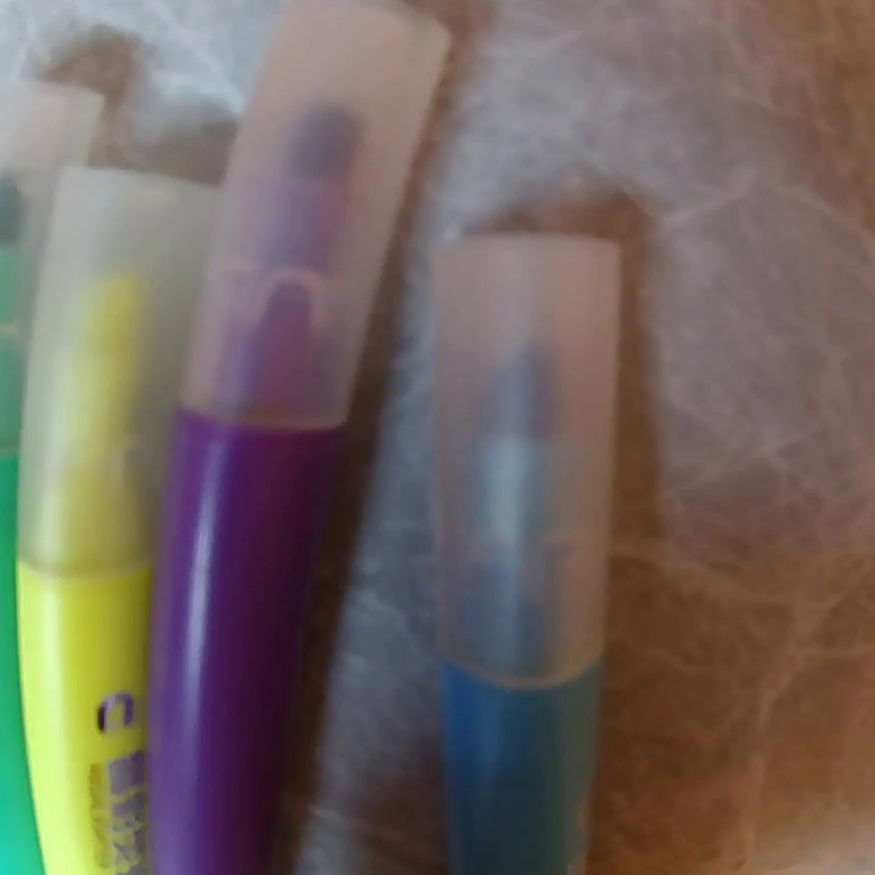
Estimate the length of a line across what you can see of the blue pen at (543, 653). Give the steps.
Actual span ≈ 1.4 cm
Opposite edges: (441, 653), (602, 653)
Span in pixels = 602 - 441 = 161 px
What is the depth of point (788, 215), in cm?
6.3
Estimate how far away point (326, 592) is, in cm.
7.5
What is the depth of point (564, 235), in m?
0.064
